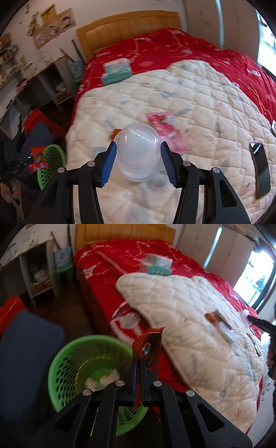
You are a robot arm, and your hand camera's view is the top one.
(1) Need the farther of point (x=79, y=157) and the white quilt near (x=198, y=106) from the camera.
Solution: The white quilt near (x=198, y=106)
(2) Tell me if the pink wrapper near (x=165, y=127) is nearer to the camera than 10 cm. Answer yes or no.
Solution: No
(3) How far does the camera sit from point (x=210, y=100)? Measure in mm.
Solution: 303 mm
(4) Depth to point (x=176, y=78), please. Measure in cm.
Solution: 43.3 cm
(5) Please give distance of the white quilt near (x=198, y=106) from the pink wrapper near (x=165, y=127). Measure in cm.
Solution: 13.9 cm
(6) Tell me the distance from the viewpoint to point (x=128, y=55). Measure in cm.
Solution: 85.1 cm
